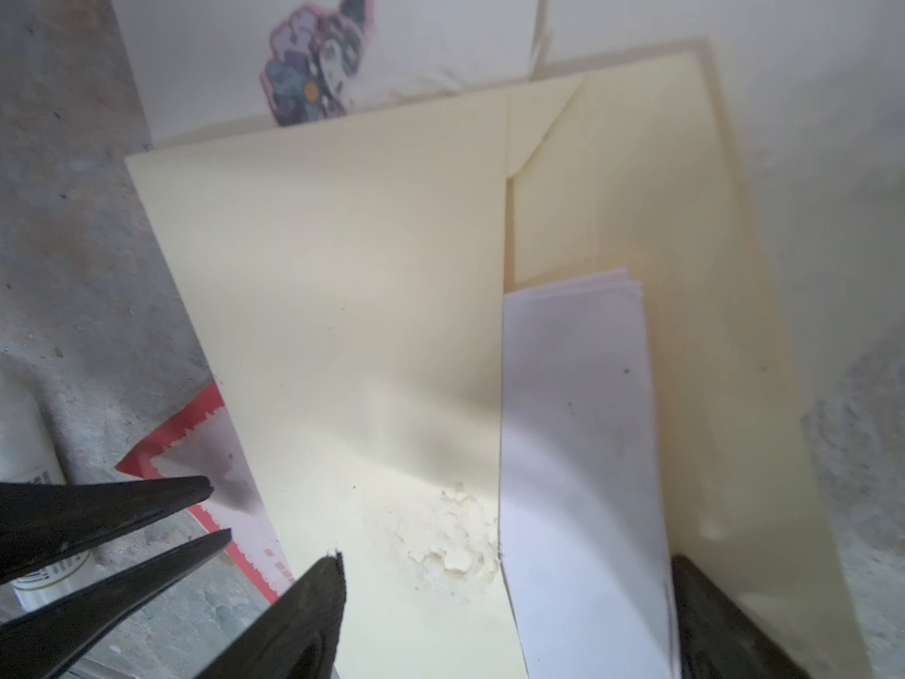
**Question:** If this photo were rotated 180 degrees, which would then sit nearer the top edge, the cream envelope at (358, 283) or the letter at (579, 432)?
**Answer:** the letter

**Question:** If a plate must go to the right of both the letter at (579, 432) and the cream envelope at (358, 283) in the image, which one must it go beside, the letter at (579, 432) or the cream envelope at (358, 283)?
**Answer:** the letter

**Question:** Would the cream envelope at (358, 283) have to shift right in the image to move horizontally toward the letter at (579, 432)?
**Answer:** yes

